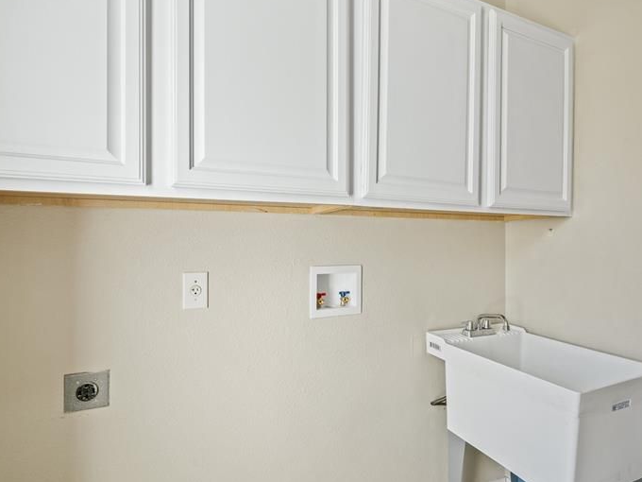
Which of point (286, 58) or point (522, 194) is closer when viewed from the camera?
point (286, 58)

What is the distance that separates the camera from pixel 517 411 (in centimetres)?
126

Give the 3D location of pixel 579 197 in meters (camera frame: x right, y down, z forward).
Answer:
(1.02, -0.17, 1.61)

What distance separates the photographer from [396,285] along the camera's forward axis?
163 cm

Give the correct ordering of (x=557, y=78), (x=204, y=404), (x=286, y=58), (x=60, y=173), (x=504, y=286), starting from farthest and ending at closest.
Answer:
(x=504, y=286) → (x=557, y=78) → (x=204, y=404) → (x=286, y=58) → (x=60, y=173)

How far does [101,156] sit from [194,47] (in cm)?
33

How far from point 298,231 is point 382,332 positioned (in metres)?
0.54

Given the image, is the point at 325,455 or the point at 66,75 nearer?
the point at 66,75

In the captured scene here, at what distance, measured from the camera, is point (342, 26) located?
1107 mm

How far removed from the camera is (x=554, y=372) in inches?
64.5

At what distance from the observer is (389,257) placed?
5.29ft

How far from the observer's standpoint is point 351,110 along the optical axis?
1.14 meters

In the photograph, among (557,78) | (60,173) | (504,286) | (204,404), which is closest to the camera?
(60,173)

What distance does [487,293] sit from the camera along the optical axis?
1.86 meters

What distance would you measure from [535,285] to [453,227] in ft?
1.46

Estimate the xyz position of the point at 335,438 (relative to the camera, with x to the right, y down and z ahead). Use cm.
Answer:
(5, 75, 150)

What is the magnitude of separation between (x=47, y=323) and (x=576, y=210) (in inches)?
74.3

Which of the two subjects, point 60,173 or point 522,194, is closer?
point 60,173

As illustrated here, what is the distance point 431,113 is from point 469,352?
835mm

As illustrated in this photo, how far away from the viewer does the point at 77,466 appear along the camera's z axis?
1095mm

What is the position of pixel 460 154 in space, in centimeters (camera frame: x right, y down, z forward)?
(46, -28, 134)

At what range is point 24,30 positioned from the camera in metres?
0.77

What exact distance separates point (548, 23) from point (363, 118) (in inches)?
45.3
